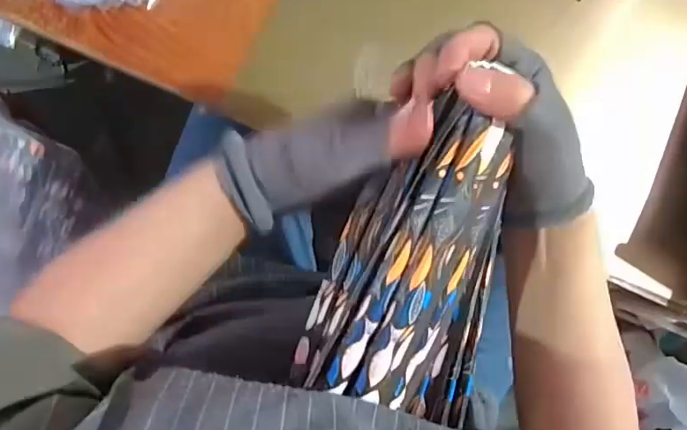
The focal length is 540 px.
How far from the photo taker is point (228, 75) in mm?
461

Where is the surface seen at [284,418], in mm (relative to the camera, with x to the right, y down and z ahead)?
(-28, 90, 228)

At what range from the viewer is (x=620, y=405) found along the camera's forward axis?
30.0 centimetres

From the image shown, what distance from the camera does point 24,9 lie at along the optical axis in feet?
1.38

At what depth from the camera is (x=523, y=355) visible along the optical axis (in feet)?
1.08

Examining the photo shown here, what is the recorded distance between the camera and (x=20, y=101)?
3.428ft

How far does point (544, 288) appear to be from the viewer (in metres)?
0.30

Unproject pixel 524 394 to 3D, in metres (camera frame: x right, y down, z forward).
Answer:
(0.118, 0.120, 0.331)

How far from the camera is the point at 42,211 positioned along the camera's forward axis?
65.0cm

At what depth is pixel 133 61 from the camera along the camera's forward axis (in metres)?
0.44

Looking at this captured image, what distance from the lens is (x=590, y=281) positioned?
294 millimetres
